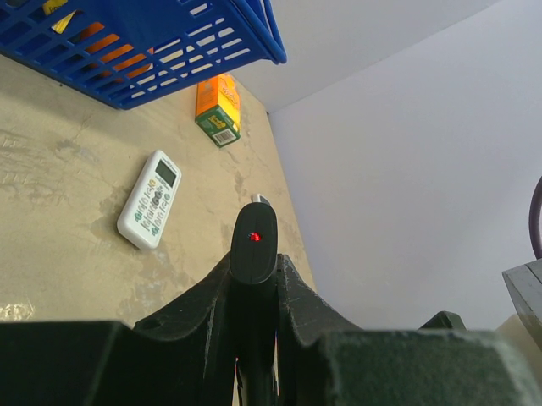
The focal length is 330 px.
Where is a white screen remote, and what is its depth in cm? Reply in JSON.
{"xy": [144, 216], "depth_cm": 34.5}
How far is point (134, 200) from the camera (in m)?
0.341
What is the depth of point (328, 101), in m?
0.959
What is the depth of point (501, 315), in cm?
69.4
